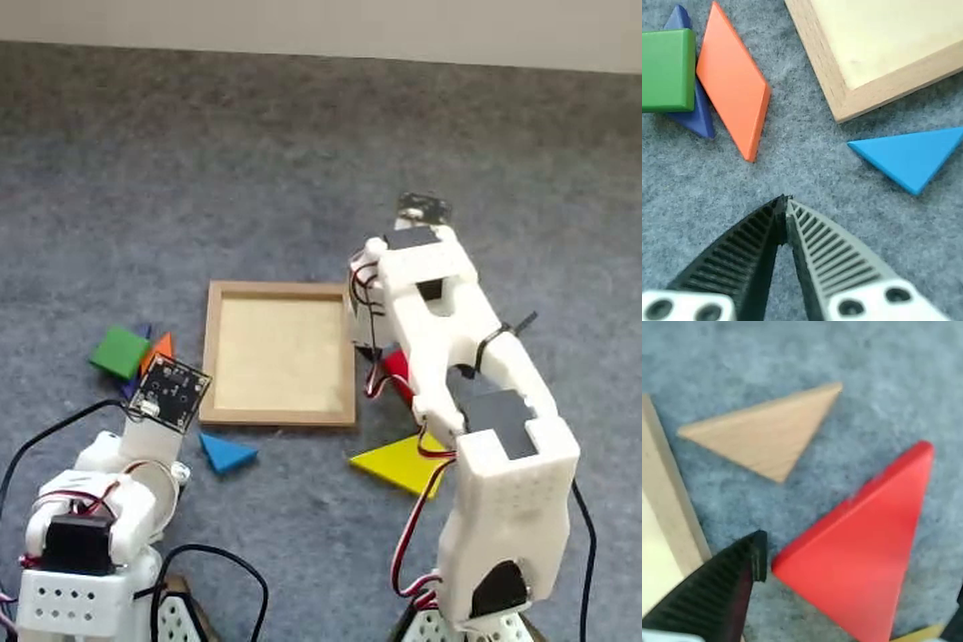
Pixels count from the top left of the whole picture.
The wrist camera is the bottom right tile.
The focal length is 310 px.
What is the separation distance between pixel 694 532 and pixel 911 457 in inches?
2.88

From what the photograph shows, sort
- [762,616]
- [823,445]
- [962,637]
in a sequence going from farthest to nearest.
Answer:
1. [762,616]
2. [823,445]
3. [962,637]

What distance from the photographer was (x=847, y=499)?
10.6 cm

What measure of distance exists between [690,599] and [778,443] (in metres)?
0.049

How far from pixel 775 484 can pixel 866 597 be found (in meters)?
0.054

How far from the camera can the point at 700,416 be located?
0.094m

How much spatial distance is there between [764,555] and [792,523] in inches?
0.61

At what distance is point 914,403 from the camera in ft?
0.307

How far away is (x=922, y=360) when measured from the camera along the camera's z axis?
0.088 m

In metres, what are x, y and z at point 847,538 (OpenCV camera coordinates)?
(0.015, 0.019, 0.105)

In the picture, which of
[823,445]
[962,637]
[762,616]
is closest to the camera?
[962,637]

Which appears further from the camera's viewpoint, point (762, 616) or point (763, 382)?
point (762, 616)

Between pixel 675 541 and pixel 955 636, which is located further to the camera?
pixel 675 541

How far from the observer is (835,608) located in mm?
119

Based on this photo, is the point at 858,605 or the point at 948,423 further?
the point at 858,605

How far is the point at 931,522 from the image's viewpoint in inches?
4.40

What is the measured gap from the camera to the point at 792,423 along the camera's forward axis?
8.7 centimetres

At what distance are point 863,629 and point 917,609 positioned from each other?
24mm

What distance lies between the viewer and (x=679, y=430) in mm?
90

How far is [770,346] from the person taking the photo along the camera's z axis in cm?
8.6

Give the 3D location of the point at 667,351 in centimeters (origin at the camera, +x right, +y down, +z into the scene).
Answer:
(-3.8, -3.7, 8.6)

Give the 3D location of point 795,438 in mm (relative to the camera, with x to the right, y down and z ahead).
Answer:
(-2, -12, 88)

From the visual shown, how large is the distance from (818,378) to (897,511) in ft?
0.156
